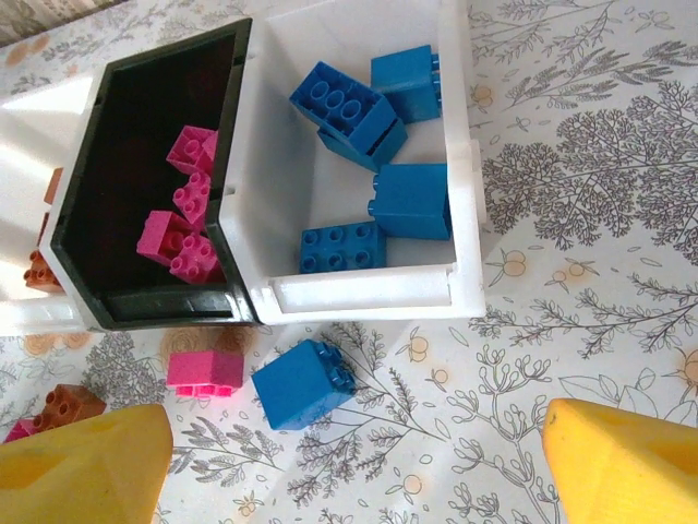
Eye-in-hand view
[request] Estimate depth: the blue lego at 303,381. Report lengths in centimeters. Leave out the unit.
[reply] 21.6
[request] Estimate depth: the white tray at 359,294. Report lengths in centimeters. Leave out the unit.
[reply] 21.3
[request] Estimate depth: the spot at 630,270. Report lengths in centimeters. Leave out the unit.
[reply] 21.0
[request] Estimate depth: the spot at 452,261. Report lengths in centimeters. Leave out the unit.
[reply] 24.1
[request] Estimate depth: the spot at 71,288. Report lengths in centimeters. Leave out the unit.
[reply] 26.5
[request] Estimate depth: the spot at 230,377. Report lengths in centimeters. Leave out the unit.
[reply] 25.4
